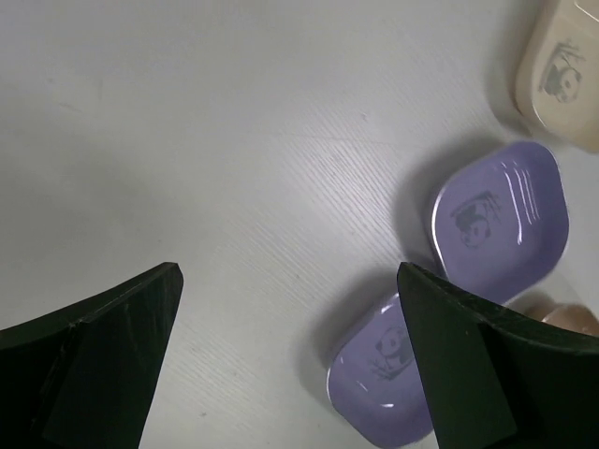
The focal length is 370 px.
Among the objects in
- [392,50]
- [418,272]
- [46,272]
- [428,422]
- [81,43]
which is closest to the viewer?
[418,272]

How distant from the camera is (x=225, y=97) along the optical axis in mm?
272

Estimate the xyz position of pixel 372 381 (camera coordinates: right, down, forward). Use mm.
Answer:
(69, 149, 359)

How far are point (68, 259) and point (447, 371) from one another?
265 millimetres

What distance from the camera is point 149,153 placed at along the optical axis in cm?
26.5

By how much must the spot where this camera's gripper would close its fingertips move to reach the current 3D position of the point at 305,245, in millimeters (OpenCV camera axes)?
(9, -3, 163)

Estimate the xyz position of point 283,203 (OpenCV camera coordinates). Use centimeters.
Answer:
(-1.6, -2.2, 30.0)

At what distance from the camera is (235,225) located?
0.292m

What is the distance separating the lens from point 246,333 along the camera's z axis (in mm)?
313

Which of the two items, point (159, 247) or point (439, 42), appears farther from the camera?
point (439, 42)

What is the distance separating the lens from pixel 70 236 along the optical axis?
0.260 m

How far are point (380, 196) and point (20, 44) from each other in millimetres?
280

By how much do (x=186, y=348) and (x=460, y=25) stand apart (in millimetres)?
361

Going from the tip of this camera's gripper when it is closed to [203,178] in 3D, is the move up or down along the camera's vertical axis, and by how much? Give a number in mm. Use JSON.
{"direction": "up", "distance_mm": 55}

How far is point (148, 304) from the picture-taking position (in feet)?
0.392

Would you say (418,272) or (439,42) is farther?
(439,42)

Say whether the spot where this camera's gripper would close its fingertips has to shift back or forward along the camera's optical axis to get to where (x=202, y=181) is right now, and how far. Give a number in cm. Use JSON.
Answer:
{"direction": "forward", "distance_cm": 12.9}

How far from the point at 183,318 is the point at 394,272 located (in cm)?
19.1

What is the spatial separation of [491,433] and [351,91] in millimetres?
270

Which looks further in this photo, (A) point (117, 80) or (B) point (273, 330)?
(B) point (273, 330)

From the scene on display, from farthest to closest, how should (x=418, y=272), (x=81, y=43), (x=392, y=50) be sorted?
(x=392, y=50)
(x=81, y=43)
(x=418, y=272)

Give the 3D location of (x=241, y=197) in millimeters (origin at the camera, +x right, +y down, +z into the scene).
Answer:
(-48, -25, 289)

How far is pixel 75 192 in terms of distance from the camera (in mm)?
256

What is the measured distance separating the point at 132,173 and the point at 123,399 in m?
0.198

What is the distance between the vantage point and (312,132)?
0.296 metres

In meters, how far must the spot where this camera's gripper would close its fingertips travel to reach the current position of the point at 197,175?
0.158

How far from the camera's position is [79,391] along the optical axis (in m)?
0.082
